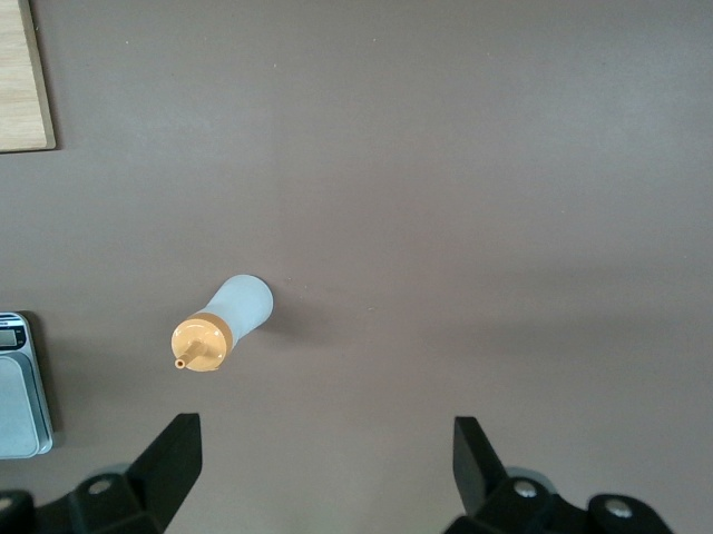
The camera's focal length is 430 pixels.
the bottle at x=223, y=323 distance (gripper tips): 28cm
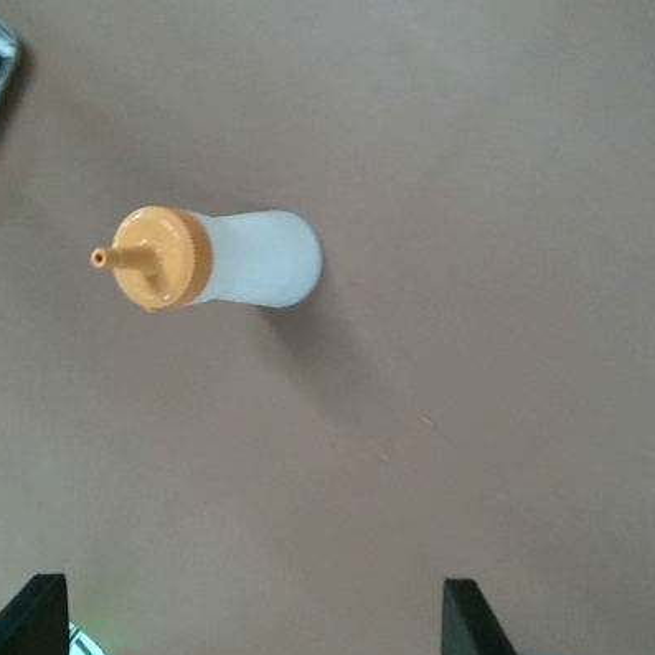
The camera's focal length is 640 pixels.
the sauce at x=212, y=259 distance (gripper tips): 21cm
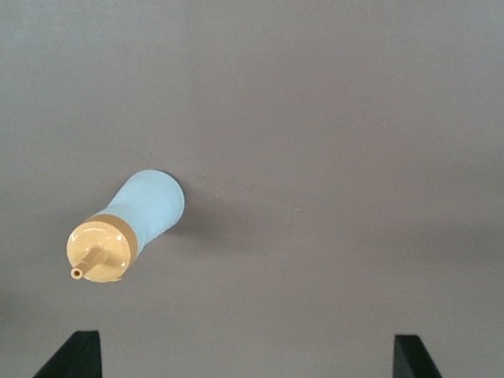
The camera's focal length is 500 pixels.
the bottle at x=126, y=226 distance (gripper tips): 28cm
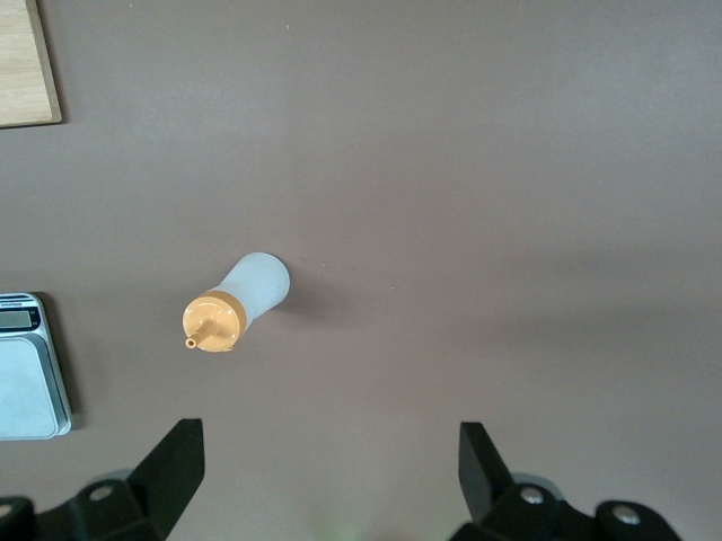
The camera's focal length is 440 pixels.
the bottle at x=244, y=299 distance (gripper tips): 27cm
